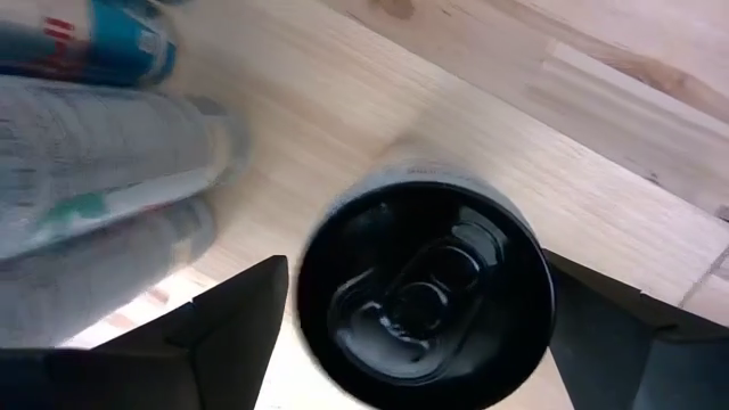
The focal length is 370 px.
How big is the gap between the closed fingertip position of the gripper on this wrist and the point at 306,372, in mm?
252

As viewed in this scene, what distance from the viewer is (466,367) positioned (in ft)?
0.284

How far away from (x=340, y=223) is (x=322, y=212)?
0.512 ft

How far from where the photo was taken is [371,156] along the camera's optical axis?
0.747 ft

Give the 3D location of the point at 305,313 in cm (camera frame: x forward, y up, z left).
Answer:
(8.5, -2.4, 1.4)

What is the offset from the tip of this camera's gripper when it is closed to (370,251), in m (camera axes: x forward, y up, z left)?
(-0.023, 0.009, 0.009)

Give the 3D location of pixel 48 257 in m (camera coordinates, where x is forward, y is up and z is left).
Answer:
(0.139, -0.019, 0.121)

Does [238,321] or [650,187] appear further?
[650,187]

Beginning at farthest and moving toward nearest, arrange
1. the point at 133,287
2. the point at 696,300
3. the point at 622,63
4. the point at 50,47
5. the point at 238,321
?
the point at 696,300 → the point at 622,63 → the point at 133,287 → the point at 50,47 → the point at 238,321

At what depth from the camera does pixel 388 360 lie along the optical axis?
8.6cm

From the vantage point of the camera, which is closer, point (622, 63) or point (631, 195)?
point (631, 195)

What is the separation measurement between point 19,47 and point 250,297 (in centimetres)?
15.3

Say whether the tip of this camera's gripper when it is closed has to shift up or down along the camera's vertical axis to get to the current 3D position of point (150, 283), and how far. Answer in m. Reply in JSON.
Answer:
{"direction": "down", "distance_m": 0.021}

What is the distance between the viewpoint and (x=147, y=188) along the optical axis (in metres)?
0.153

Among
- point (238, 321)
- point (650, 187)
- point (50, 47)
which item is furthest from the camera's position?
point (650, 187)

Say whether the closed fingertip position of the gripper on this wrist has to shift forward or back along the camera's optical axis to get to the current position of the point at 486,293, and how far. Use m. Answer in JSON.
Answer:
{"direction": "back", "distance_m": 0.024}

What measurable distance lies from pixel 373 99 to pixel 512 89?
100mm

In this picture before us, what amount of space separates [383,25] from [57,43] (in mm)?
180

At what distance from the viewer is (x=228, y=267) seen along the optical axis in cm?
25.7

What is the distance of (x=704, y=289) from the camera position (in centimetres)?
25.9

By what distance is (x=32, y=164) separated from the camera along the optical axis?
10.3 centimetres

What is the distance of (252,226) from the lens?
249 mm

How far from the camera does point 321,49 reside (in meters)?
0.218

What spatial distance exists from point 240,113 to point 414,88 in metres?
0.109

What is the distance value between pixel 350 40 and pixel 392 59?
0.027 meters

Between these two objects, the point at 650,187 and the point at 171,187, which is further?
the point at 650,187

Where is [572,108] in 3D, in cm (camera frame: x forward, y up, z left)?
(24.6, 6.7, -13.8)
